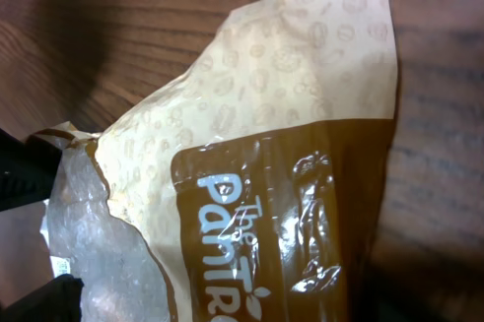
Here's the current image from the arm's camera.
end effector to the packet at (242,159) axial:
7 mm.
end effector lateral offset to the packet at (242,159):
5 mm right.
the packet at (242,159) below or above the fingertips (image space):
Above.
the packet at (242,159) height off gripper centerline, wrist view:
40 mm up.
